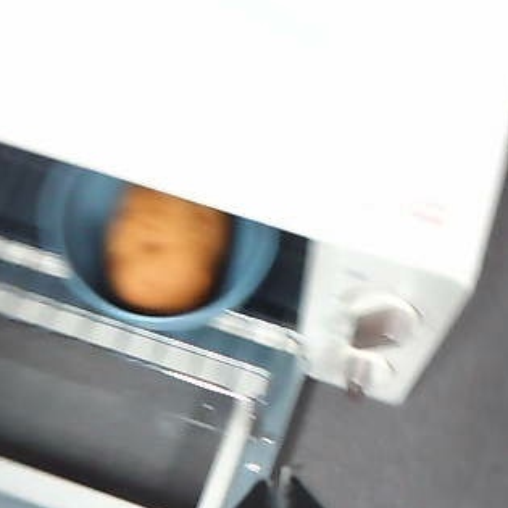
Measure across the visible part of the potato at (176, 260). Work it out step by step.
Physical size ≈ 6.6 cm
Opposite edges: (105, 237), (217, 273)
Apparent size = √((217 - 105)² + (273 - 237)²) = 118 px
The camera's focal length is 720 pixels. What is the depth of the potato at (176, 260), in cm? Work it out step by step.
Distance = focal length · physical size / apparent size = 720 · 6.6 / 118 = 40.3 cm
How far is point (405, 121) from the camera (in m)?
0.33
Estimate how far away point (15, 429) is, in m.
0.48
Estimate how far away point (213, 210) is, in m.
0.40
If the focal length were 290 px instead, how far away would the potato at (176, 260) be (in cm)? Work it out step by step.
Distance = focal length · physical size / apparent size = 290 · 6.6 / 118 = 16.2 cm
